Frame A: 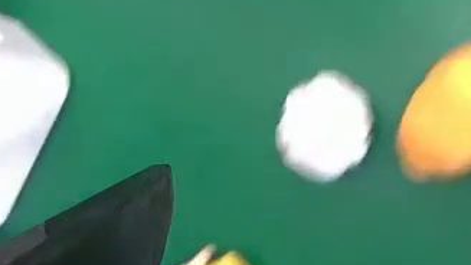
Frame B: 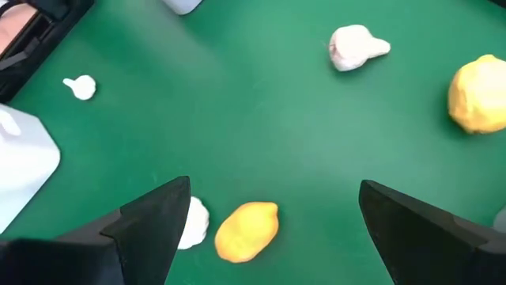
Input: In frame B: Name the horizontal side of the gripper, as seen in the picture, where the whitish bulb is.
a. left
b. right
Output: b
